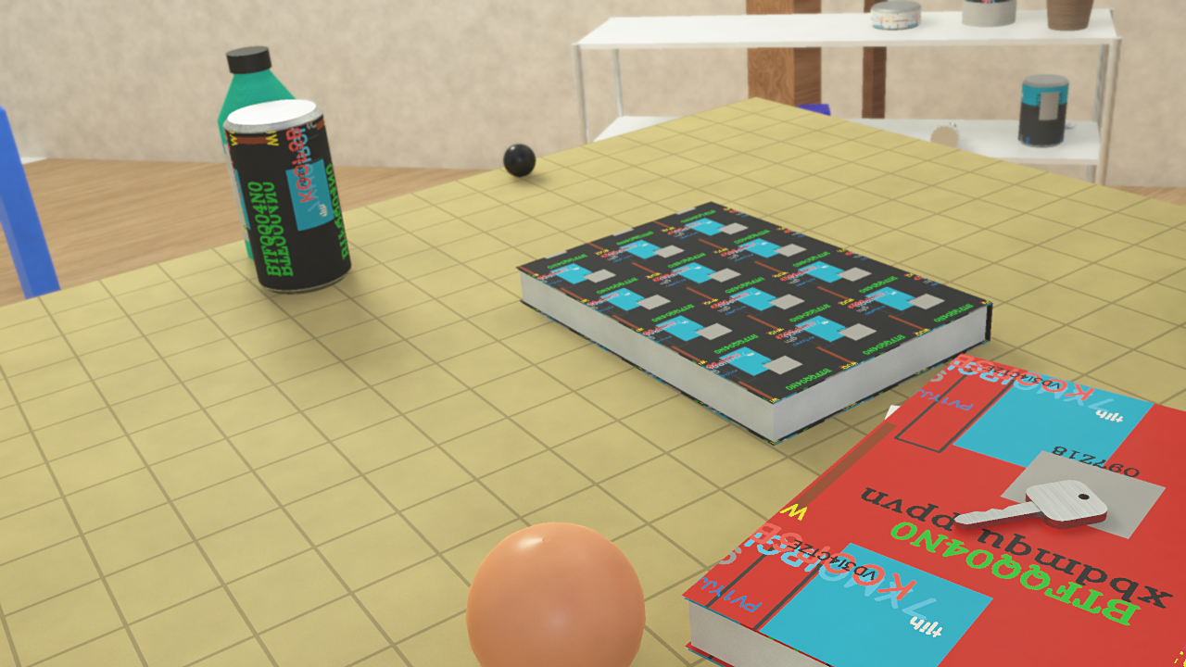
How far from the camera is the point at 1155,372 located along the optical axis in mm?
623

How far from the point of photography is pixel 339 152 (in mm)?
4291

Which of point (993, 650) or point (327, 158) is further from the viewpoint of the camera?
point (327, 158)

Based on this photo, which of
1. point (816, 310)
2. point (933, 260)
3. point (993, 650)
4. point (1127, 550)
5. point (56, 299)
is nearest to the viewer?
point (993, 650)

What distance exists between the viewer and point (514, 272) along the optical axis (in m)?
0.819

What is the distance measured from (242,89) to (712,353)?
1.360 feet

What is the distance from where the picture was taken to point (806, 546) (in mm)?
440

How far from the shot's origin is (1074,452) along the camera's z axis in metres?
0.481

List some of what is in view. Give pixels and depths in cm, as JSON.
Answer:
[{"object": "key", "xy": [1046, 506], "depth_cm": 44.3}, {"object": "book", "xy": [754, 316], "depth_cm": 66.7}]

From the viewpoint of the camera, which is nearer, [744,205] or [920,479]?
[920,479]

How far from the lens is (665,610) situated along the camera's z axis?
0.483 metres

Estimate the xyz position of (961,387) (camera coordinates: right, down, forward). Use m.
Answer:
(0.168, 0.025, 0.535)

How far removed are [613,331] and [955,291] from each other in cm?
19.8

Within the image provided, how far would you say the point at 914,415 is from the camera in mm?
517

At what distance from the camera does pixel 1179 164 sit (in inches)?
133.83

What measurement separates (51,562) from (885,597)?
15.09 inches

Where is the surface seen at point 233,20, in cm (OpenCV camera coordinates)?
(-128.2, -111.6, 418.6)

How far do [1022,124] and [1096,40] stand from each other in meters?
0.199
